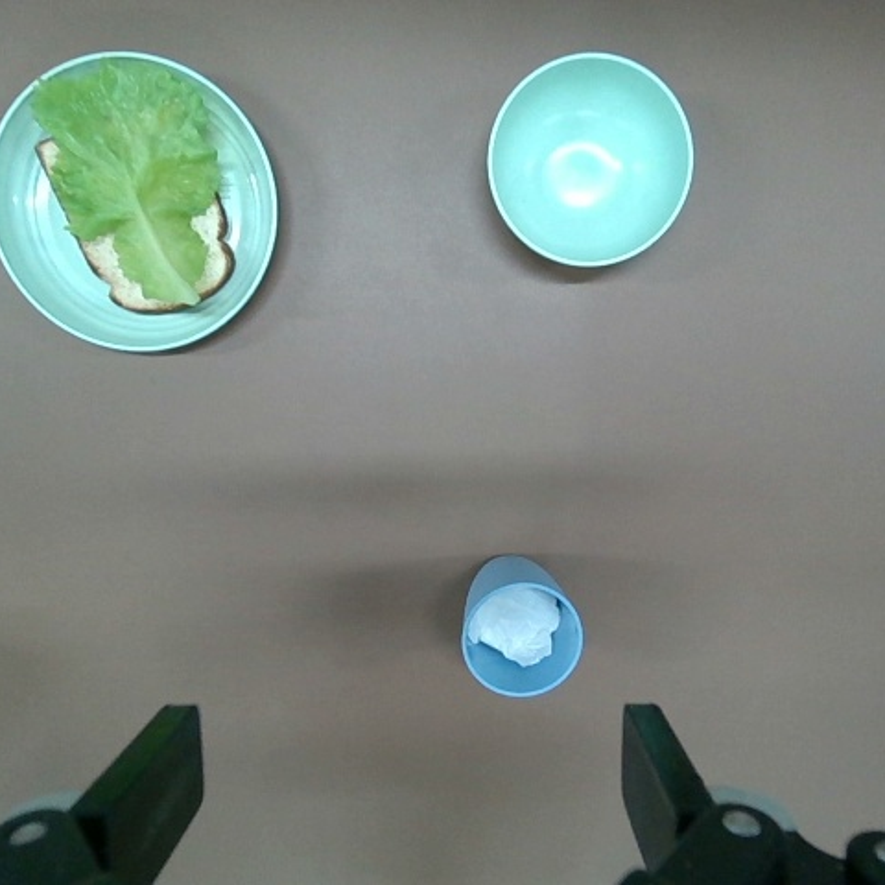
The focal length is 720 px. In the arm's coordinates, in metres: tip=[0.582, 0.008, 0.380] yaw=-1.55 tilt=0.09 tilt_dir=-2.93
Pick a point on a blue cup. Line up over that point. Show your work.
Blue cup: at (504, 572)
Going straight down, the gripper lands at: (436, 439)
Gap right in the picture ≈ 0.047 m
Gap up in the picture ≈ -0.090 m
Picture right, in the arm's axes = (cos(yaw), sin(yaw)) = (cos(-1.55), sin(-1.55)) = (0.021, -1.000)
Picture up, in the arm's axes = (-sin(yaw), cos(yaw)) = (1.000, 0.021)
Move = gap right × picture right + gap up × picture up = 0.047 × (0.021, -1.000) + (-0.090) × (1.000, 0.021) = (-0.089, -0.049) m
Target = tip + move = (0.582, 0.008) + (-0.089, -0.049) = (0.493, -0.041) m
Distance to move = √((-0.089)² + (-0.049)²) = 0.102 m
Lined up before the move (within 0.02 m)? 0.102 ≥ 0.02, so no
